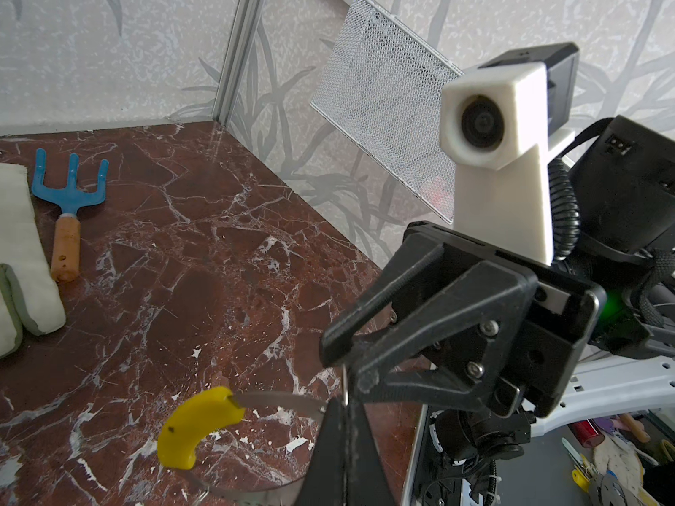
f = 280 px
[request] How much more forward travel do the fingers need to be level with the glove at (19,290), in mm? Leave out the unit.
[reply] 180
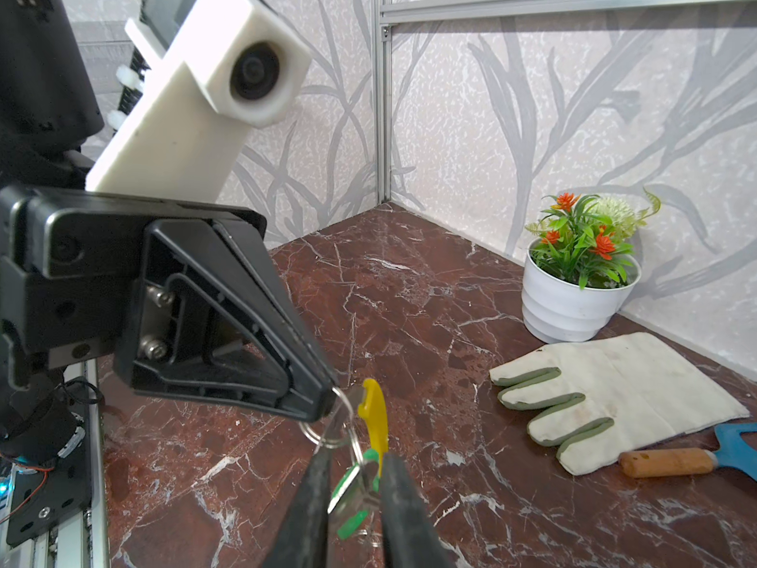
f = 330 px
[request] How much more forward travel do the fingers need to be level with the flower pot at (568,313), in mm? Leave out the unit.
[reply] 297
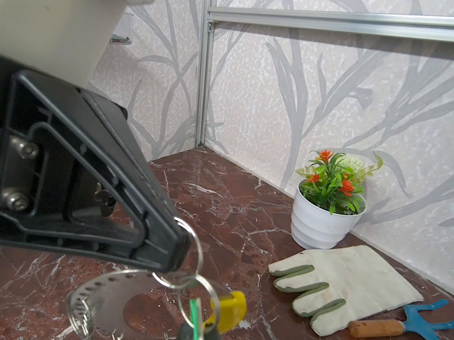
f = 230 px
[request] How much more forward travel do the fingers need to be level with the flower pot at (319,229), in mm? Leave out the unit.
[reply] 322
